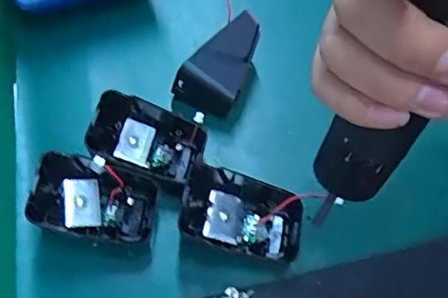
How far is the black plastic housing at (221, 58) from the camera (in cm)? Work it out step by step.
Edge pixels: (248, 12), (186, 105)
True span ≈ 7.5 cm
Apparent span = √((248 - 186)² + (105 - 12)²) = 112 px
Focal length ≈ 520 px
Depth = focal length · true span / apparent span = 520 · 7.5 / 112 = 34.8 cm
